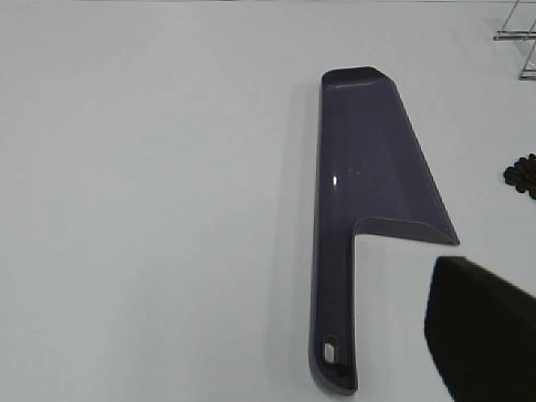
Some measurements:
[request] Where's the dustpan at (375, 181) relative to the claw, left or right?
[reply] right
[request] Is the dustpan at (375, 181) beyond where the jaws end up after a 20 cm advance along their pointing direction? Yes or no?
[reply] yes
